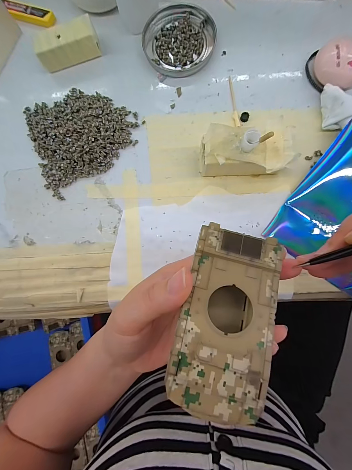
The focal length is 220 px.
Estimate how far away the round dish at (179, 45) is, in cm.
24.5
